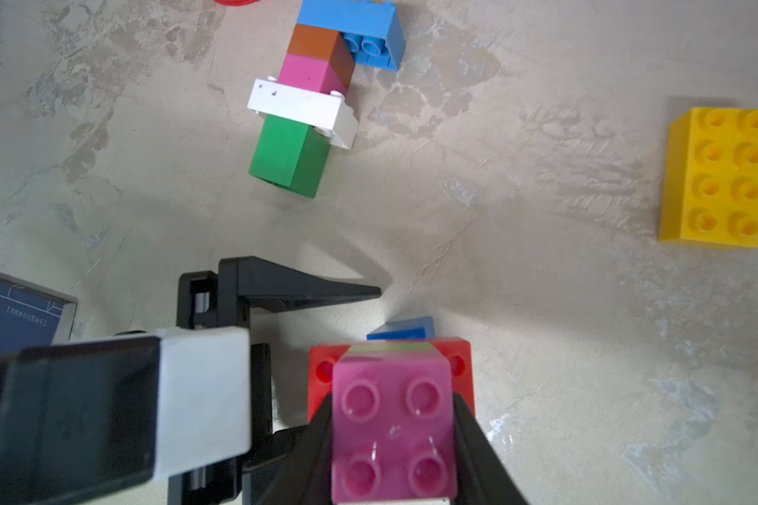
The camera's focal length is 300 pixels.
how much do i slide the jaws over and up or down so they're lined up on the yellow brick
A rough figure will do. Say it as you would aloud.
Right: sixteen centimetres, then up: five centimetres
